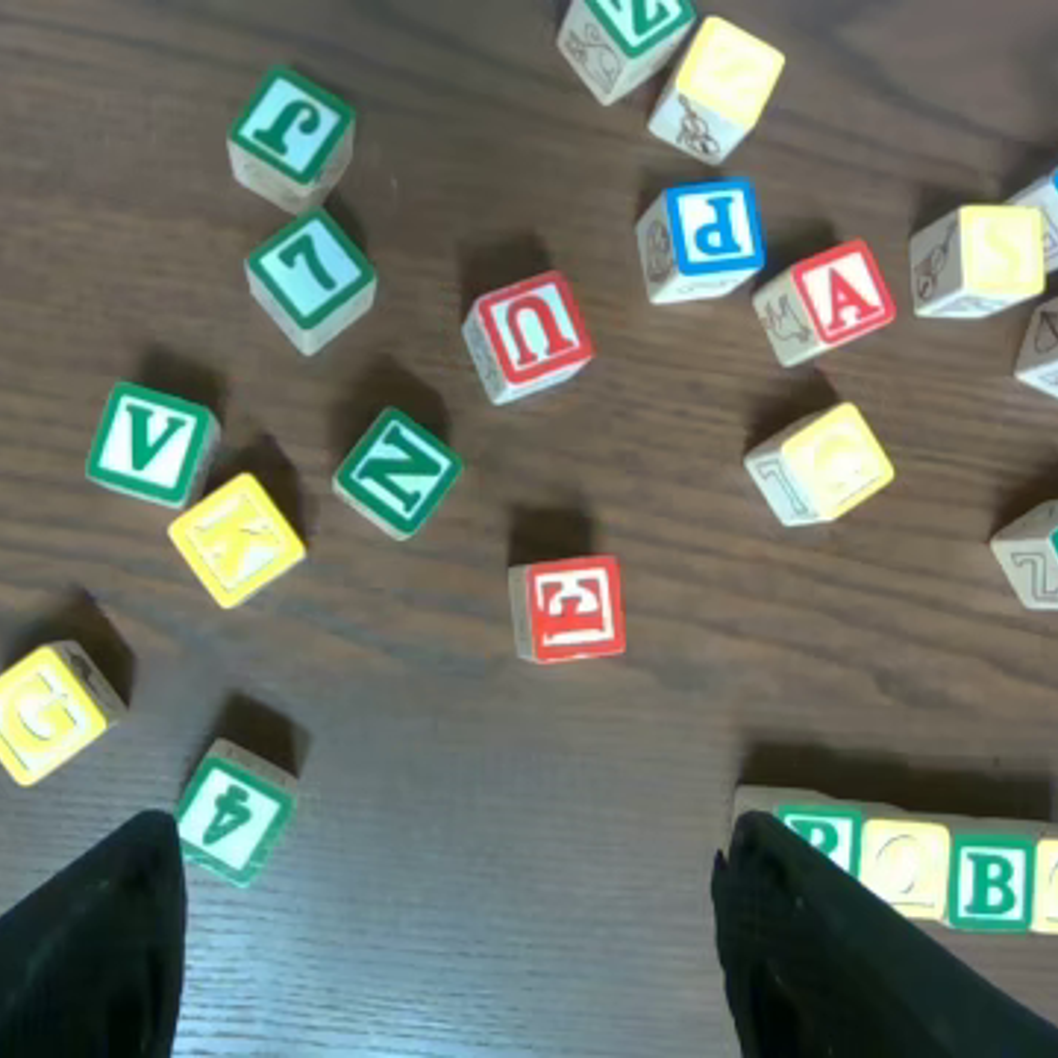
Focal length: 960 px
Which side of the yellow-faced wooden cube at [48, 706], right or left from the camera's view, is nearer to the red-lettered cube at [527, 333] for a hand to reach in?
Right
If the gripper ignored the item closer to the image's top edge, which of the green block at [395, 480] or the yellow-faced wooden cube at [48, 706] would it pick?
The yellow-faced wooden cube
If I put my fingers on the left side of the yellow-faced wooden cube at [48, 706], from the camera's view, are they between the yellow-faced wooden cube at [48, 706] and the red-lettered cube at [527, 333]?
No
